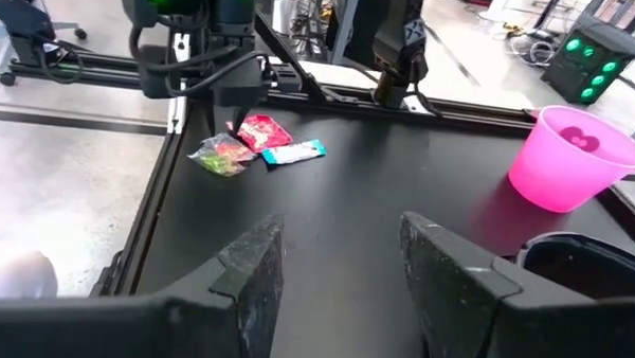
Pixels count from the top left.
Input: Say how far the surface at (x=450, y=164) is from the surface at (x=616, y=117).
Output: 319 cm
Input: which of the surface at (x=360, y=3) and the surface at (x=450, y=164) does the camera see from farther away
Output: The surface at (x=360, y=3)
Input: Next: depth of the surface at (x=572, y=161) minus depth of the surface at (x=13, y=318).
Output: 46 cm
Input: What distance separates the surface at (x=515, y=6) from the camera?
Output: 406 cm
